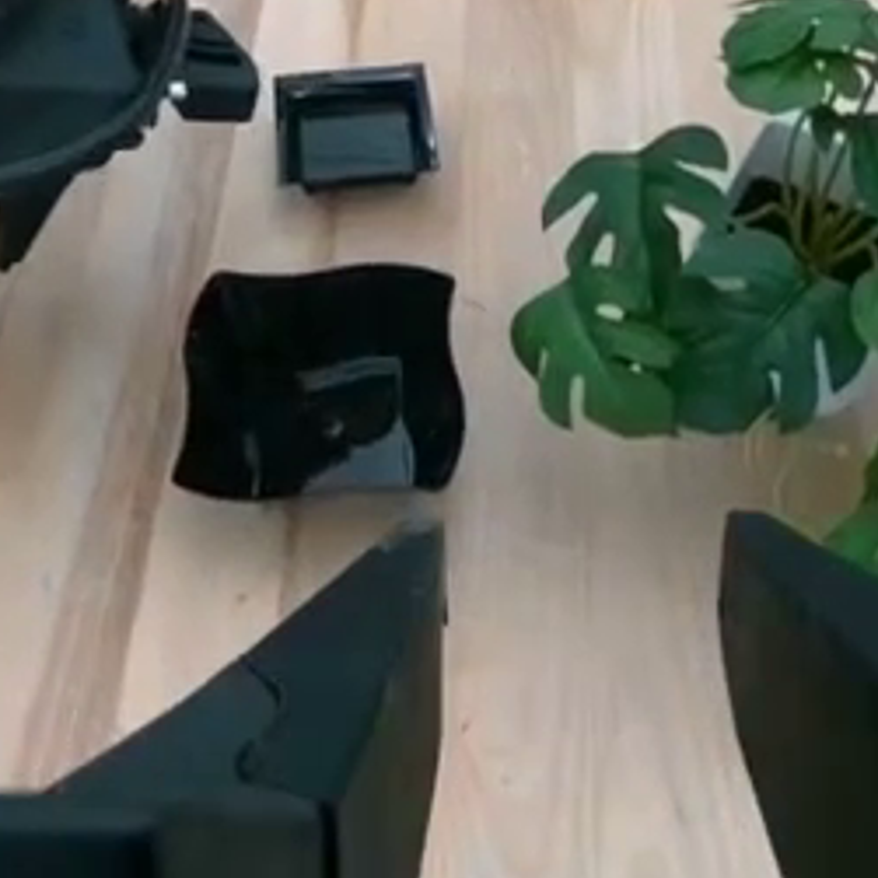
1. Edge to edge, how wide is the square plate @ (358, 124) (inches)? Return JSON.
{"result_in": 2.4}
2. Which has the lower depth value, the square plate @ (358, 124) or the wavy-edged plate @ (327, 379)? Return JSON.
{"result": "wavy-edged plate"}
